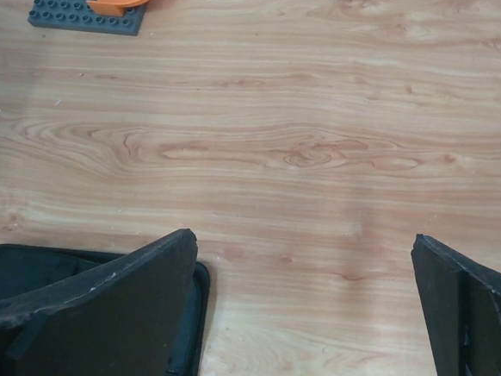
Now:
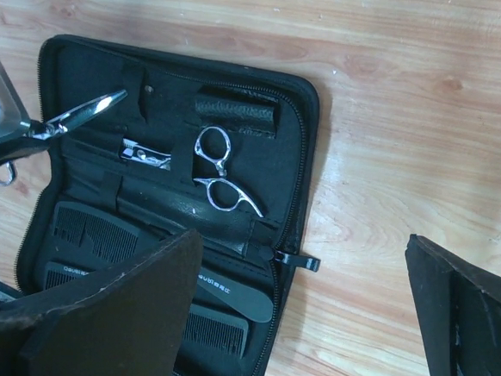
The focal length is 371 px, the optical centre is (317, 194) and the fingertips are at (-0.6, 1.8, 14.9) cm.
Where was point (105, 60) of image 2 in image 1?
[40, 260]
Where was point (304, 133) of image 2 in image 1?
[200, 298]
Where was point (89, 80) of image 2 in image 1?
[19, 276]
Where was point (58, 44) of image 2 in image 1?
out of view
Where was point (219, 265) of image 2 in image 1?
out of view
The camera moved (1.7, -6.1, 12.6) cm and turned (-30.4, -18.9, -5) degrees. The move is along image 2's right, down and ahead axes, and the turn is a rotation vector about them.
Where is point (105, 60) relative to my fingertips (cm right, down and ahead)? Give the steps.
In image 1: (40, 260)
Lens distortion: small
Without the rotation = (40, 260) rotated by (30.4, 18.9, 5) degrees = (193, 43)
Shift in x = 193 − 105 = 88 px
Pixels from centre = 193 − 317 = -124 px
Depth = (focal length × move right − pixels from centre × move ahead) ÷ shift = (371 × 1.7 − (-124) × 12.6) ÷ 88 = (630.7 − (-1562.4)) ÷ 88 = 2193.1 ÷ 88 = 24.9 cm
Right of the camera ≈ -14.4 cm
Down from the camera ≈ -9.1 cm
From the fingertips = (right, down, depth) − fingertips = (-14.4, -9.1, 24.9) − (-0.6, 1.8, 14.9) = (-13.8, -10.9, 10.0) cm
Is that point where the fingertips would close? no
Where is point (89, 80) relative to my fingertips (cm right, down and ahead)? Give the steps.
In image 1: (19, 276)
Lens distortion: small
Without the rotation = (19, 276) rotated by (30.4, 18.9, 5) degrees = (180, 57)
Shift in x = 180 − 89 = 91 px
Pixels from centre = 180 − 317 = -137 px
Depth = (focal length × move right − pixels from centre × move ahead) ÷ shift = (371 × 1.7 − (-137) × 12.6) ÷ 91 = (630.7 − (-1726.2)) ÷ 91 = 2356.9 ÷ 91 = 25.9 cm
Right of the camera ≈ -16.2 cm
Down from the camera ≈ -8.0 cm
From the fingertips = (right, down, depth) − fingertips = (-16.2, -8.0, 25.9) − (-0.6, 1.8, 14.9) = (-15.6, -9.8, 11.0) cm
Is that point where the fingertips would close? no
